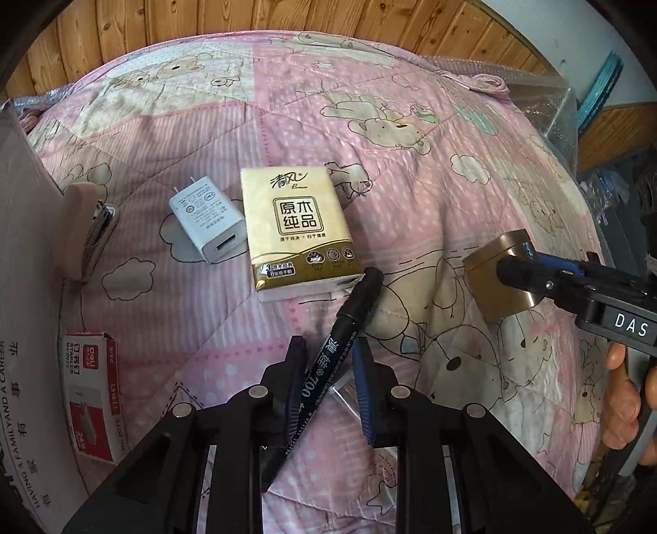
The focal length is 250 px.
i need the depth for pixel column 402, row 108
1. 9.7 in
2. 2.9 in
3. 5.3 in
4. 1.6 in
1
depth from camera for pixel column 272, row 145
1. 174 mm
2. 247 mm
1
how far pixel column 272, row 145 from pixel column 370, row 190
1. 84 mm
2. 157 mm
1
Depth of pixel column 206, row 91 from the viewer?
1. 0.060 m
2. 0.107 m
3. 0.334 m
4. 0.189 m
4
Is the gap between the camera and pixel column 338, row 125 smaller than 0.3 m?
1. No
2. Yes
2
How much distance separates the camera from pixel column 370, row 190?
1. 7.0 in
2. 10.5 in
1
